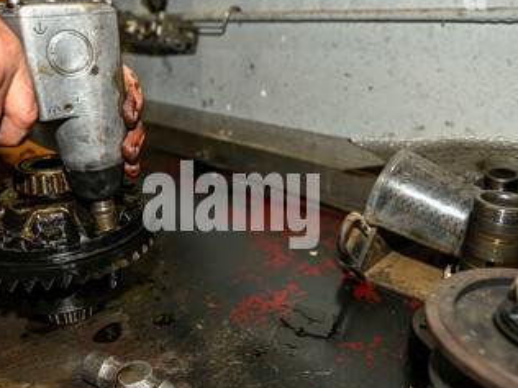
is the spot at pixel (x=230, y=305) further away than 35 centimetres from cam
[a] Yes
[b] No
a
If I drew a straight line from the differential assembly @ (x=48, y=239) to the metal cylinder sleeve @ (x=422, y=203), how long would it be?
[a] 40.4 centimetres
[b] 24.0 centimetres
a
What's the z-distance of the metal cylinder sleeve @ (x=422, y=203) from the camera?
[a] 33.0 centimetres
[b] 159.6 centimetres
[c] 72.6 centimetres
c
